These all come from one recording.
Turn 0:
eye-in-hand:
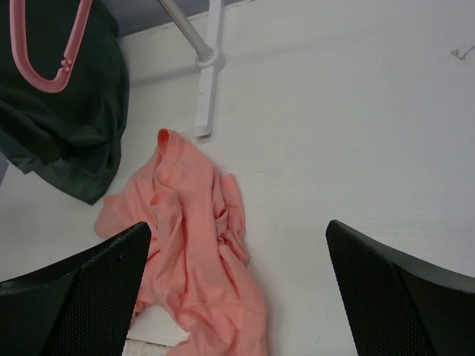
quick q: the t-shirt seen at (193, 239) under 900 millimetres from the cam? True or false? True.
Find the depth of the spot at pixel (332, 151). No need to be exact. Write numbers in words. Four hundred fifty-nine millimetres.
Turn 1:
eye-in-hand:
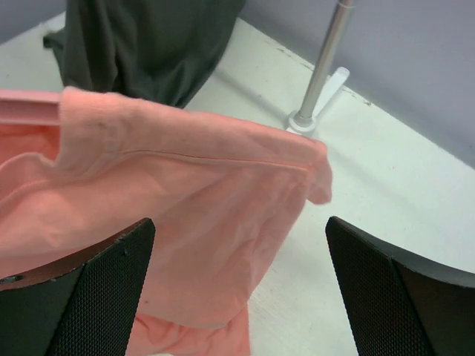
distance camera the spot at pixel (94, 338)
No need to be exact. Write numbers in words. Eighty-eight millimetres.
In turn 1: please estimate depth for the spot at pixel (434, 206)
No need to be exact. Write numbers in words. Five hundred forty-three millimetres.
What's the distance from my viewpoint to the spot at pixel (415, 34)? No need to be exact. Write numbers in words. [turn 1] Five hundred twenty-four millimetres.
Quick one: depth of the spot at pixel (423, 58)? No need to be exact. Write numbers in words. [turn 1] Five hundred forty-two millimetres.
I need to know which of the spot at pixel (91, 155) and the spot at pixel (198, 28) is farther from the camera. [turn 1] The spot at pixel (198, 28).
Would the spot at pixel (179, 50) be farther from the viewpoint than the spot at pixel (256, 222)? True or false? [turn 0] True.
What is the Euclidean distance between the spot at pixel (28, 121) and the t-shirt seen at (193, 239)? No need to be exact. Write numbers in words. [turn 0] Three hundred forty-five millimetres.
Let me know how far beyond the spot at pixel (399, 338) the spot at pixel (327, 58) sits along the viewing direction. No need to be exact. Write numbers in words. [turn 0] Four hundred forty-two millimetres.
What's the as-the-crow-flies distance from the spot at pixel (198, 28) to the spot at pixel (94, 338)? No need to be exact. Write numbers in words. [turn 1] Five hundred ninety-eight millimetres.
